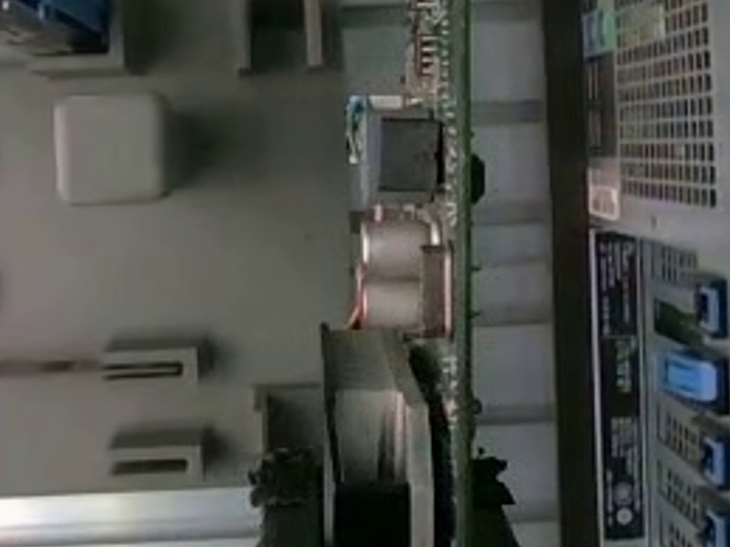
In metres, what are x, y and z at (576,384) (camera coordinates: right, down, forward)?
(0.080, 0.042, 0.433)

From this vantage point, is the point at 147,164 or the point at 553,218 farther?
the point at 553,218

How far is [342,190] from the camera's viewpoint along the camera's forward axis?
1.408ft

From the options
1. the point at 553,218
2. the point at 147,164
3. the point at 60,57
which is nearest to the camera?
the point at 147,164

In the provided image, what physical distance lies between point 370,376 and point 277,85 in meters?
0.301

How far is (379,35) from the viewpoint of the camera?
16.81 inches

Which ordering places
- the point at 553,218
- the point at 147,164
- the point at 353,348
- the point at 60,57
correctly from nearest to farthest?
the point at 353,348
the point at 147,164
the point at 60,57
the point at 553,218

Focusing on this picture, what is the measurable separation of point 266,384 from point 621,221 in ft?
0.487

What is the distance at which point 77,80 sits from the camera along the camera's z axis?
41.4 cm

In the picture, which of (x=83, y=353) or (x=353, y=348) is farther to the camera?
(x=83, y=353)

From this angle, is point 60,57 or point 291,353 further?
point 291,353

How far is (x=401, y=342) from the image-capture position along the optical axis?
14.2 centimetres

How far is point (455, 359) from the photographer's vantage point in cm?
13.4

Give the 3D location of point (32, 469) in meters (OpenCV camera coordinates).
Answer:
(-0.129, 0.075, 0.432)

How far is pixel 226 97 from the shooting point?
0.422 meters

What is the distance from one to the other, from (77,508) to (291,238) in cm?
13.7

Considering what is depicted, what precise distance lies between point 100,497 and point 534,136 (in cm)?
22.2

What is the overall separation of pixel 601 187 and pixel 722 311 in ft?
0.386

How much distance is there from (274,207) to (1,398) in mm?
129

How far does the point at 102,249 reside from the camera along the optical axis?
425 mm

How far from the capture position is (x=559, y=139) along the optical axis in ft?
1.379

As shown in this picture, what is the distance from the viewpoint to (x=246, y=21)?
381 mm

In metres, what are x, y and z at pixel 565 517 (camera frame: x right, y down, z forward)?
(0.077, 0.093, 0.438)
